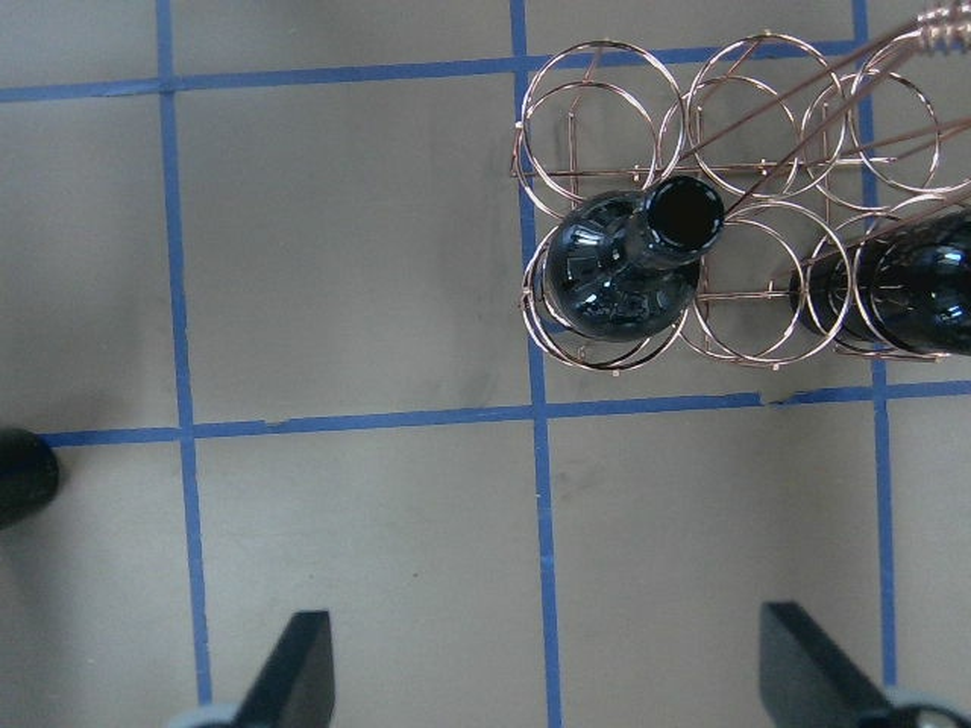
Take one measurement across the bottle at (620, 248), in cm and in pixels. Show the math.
Real size: about 6.7 cm
Opposite edges: (562, 224), (696, 281)
Size in pixels = sqrt((696 - 562)^2 + (281 - 224)^2) = 146 px
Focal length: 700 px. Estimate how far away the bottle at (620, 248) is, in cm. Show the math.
Depth = focal length * real size / size in pixels = 700 * 6.7 / 146 = 32.1 cm
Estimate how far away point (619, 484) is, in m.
0.485
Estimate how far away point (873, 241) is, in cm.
37.8
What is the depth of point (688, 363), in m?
0.483
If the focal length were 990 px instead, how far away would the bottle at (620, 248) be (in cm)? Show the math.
Depth = focal length * real size / size in pixels = 990 * 6.7 / 146 = 45.4 cm
